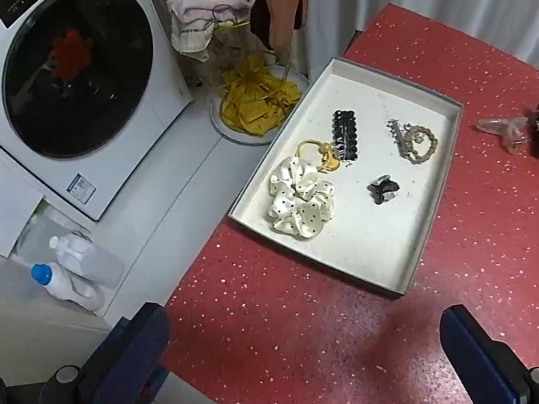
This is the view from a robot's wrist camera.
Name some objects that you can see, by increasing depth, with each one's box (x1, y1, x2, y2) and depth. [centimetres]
- white shallow tray: [229, 59, 462, 295]; 36.4 cm
- yellow hair tie: [295, 139, 340, 172]; 40.0 cm
- white plastic bottle: [30, 262, 103, 313]; 71.2 cm
- white plastic bottle: [49, 233, 123, 287]; 74.3 cm

